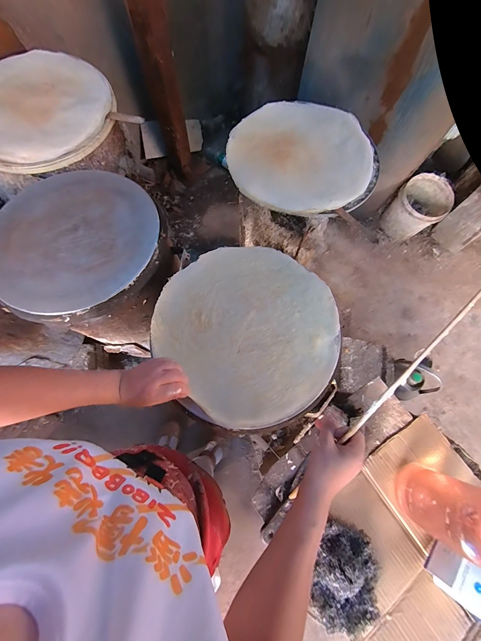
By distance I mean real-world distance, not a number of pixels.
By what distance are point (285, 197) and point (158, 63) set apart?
42.80 inches

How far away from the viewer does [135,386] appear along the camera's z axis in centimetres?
42.2

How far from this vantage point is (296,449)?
56.5 centimetres

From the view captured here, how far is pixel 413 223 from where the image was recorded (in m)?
1.466

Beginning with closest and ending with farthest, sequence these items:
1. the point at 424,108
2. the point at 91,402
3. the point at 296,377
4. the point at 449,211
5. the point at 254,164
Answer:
the point at 91,402
the point at 296,377
the point at 254,164
the point at 424,108
the point at 449,211

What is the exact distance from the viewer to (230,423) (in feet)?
1.520

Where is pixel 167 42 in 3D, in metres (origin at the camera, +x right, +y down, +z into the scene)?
(-0.312, -1.186, 1.116)

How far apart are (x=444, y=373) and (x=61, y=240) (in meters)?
1.774

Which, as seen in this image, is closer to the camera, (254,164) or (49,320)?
(49,320)

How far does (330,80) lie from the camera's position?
1207 millimetres

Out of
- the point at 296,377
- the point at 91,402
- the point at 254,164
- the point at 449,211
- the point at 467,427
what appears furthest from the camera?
the point at 449,211

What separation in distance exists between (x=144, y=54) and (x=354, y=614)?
1853 millimetres

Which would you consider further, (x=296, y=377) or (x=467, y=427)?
(x=467, y=427)

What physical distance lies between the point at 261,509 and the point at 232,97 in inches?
85.26

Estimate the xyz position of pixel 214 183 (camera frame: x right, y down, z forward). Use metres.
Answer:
(-0.172, -0.894, 1.708)

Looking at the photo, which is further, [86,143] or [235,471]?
[235,471]

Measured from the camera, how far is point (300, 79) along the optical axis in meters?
1.450

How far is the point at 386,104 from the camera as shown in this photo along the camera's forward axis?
110.2cm

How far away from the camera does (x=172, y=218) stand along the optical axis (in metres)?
1.614

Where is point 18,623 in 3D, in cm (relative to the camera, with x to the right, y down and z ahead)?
(-12.9, 17.6, 15.2)

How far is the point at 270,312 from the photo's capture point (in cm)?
53.3

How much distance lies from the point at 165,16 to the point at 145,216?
109.6 cm

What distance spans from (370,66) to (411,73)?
0.538 feet
